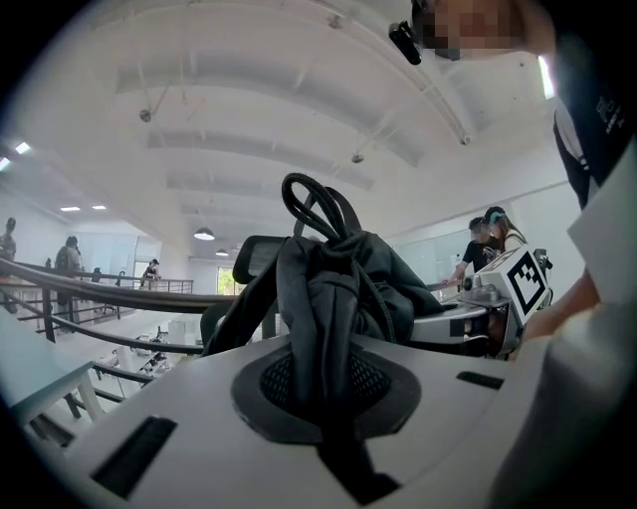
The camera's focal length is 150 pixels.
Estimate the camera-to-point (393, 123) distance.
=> About 195 cm
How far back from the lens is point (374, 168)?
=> About 320 cm
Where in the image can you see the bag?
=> (339, 289)
